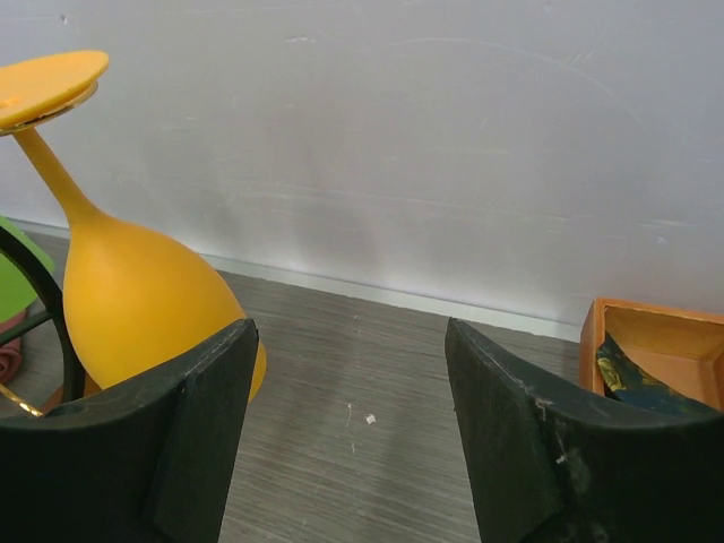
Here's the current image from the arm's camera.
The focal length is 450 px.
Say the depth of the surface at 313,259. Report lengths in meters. That's 0.438 meters.
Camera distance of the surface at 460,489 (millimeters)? I'd estimate 288 millimeters.
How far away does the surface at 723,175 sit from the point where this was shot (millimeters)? That's 244 millimeters.
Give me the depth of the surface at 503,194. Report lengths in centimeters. Depth: 30.4 centimeters.
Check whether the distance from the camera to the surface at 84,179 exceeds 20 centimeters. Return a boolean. true
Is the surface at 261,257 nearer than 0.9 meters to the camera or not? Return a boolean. true
